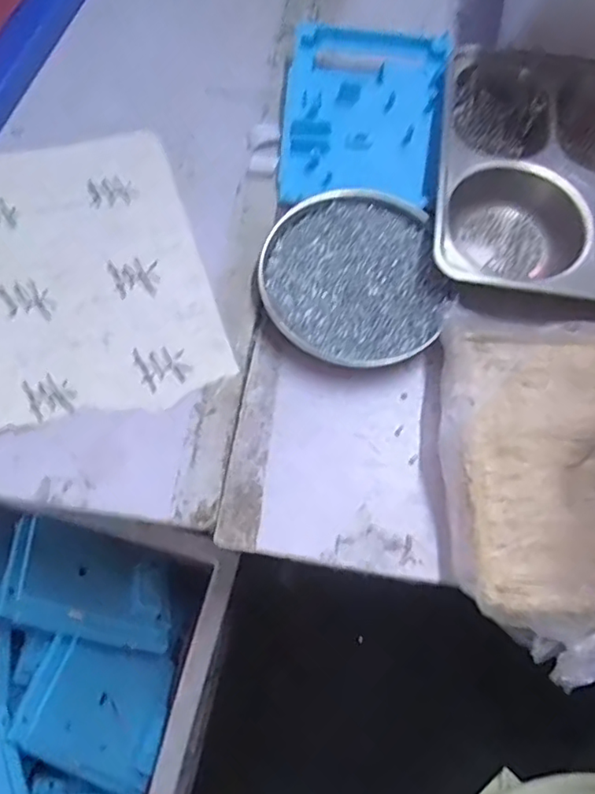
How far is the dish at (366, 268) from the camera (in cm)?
42.4
